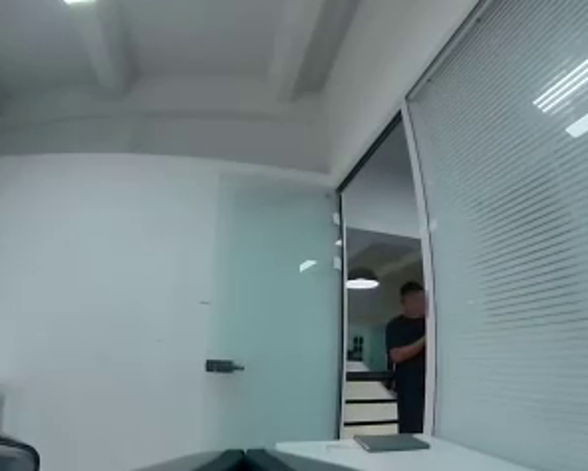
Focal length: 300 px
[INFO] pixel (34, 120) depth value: 204 cm.
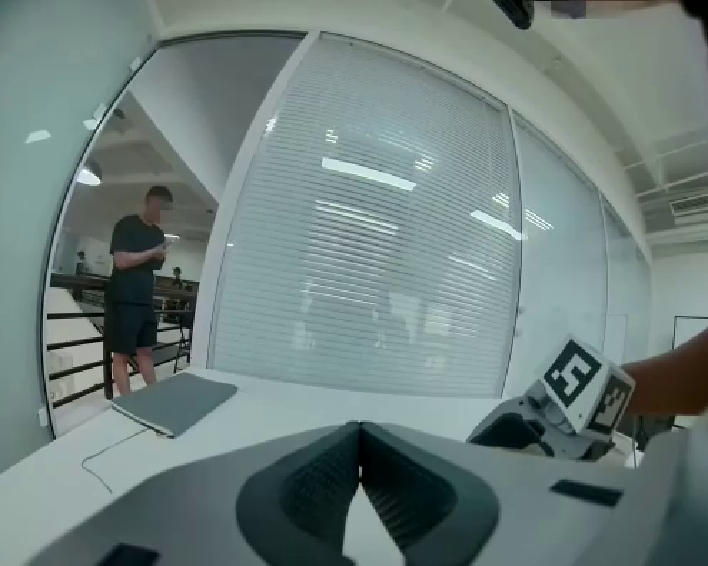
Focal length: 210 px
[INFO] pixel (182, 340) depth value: 197 cm.
